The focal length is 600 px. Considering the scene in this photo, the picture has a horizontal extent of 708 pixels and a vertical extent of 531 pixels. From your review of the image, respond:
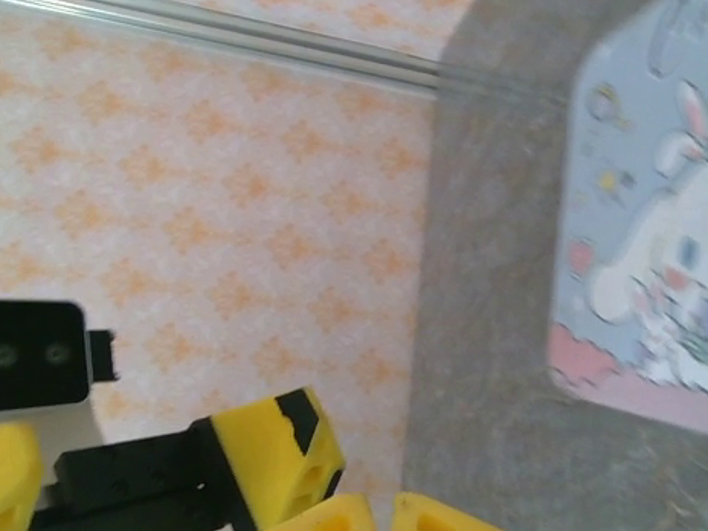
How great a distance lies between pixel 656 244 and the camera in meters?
0.17

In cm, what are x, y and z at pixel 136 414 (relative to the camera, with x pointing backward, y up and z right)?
(-69.6, -17.3, -25.2)

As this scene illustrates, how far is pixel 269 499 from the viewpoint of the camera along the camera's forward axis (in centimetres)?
21.1

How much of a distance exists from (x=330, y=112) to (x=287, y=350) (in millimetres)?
318

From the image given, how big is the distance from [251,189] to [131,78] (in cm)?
19.8

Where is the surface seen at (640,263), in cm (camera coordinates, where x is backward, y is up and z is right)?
(-17.6, 0.1, 8.7)

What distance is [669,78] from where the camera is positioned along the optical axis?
0.17 metres

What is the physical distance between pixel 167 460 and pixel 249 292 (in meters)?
0.52

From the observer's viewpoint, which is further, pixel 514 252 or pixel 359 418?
pixel 359 418

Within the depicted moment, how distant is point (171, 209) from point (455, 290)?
376 millimetres

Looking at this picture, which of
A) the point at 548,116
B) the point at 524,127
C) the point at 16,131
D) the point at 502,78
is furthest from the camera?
the point at 16,131

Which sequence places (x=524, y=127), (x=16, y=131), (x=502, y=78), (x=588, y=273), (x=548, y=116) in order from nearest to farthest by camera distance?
1. (x=588, y=273)
2. (x=548, y=116)
3. (x=524, y=127)
4. (x=502, y=78)
5. (x=16, y=131)

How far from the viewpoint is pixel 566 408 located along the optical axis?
0.34 m

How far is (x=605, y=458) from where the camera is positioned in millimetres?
297

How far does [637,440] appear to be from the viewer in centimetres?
27.5

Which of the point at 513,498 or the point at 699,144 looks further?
the point at 513,498

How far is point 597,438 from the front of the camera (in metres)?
0.31

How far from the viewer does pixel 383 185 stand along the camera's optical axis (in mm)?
800

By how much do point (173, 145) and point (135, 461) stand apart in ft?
1.95

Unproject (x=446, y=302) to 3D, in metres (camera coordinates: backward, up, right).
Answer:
(-0.596, -0.038, 0.093)

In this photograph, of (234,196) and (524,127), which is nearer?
(524,127)

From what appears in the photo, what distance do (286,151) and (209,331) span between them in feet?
0.82

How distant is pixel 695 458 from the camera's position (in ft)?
0.78
